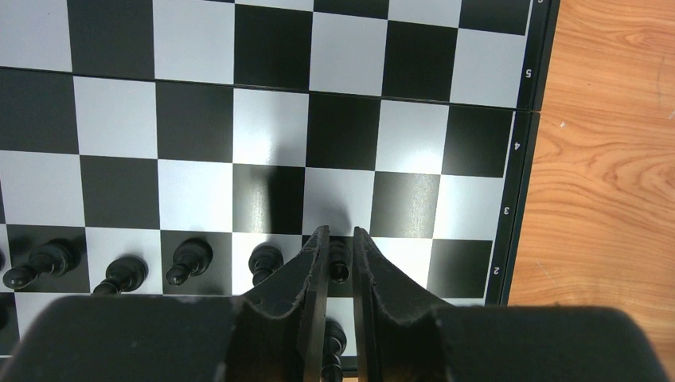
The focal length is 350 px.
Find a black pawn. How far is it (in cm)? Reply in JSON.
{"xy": [193, 255], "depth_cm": 14.9}
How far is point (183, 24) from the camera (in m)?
0.14
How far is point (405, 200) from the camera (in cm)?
16.2
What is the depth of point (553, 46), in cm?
17.2
